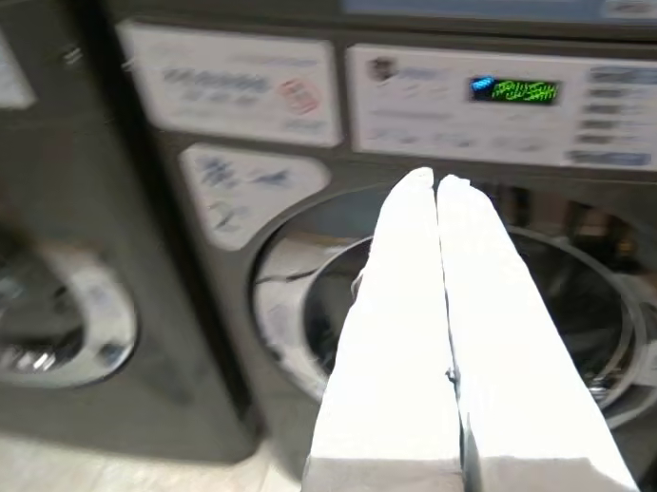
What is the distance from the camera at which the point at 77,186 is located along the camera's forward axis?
726mm

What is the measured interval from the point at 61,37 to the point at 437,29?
1.160ft

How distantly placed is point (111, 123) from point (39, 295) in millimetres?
371

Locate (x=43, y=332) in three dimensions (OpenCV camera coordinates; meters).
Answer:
(-0.436, 0.134, 1.003)

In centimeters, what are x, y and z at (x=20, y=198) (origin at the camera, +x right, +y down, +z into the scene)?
(-35.6, -5.6, 75.7)

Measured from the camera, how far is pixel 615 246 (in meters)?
0.60

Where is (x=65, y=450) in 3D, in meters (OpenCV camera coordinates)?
(-0.544, 0.426, 1.354)

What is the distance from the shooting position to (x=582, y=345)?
29.03 inches

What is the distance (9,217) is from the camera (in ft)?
2.59

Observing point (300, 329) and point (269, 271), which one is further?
point (300, 329)

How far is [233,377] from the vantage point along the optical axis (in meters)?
1.09

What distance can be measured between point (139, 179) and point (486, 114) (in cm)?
41.4

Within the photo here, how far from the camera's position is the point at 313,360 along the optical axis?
2.830 feet

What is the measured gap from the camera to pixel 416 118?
52.3cm

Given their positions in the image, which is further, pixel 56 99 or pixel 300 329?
pixel 300 329

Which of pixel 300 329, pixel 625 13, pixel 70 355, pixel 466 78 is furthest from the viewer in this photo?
pixel 70 355

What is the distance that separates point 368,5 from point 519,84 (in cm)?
13.1

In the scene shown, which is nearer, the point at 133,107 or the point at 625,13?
the point at 625,13

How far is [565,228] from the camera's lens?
1.957 feet

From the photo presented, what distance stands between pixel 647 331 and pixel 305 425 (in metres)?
0.57

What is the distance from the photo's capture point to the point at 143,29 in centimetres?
52.8

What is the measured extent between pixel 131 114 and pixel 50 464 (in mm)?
952

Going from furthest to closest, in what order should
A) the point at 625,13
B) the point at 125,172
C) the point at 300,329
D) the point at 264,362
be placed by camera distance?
the point at 264,362 > the point at 300,329 > the point at 125,172 > the point at 625,13
